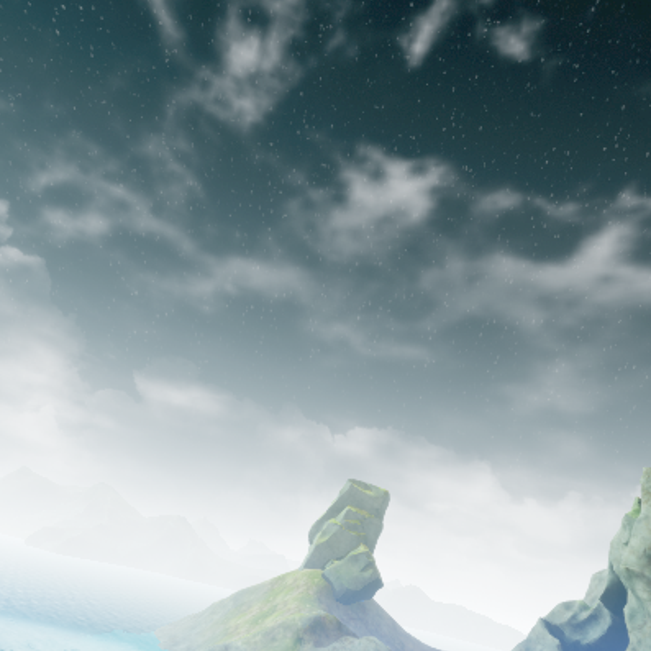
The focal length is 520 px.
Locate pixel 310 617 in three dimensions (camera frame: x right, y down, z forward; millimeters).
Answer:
(-1638, 28010, 47027)

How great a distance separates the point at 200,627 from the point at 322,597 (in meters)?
16.9

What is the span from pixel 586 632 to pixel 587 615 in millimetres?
1772

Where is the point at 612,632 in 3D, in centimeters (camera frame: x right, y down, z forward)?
(3057, 3371, 5662)

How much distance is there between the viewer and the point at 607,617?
57.1 metres

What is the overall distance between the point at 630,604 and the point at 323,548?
3487cm

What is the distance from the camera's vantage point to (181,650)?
184 feet

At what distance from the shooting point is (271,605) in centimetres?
5939

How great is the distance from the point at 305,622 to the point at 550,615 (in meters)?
34.6

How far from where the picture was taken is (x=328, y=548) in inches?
2681

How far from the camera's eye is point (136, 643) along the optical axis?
61.2 metres

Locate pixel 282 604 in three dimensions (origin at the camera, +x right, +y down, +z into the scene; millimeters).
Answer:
(-5302, 33229, 58240)

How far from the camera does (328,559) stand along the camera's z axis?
6715 centimetres

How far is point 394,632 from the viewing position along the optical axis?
61.9 metres

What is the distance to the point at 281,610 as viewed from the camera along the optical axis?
56313 millimetres

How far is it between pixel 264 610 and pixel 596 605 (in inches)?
1486

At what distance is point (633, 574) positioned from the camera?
46.0 m
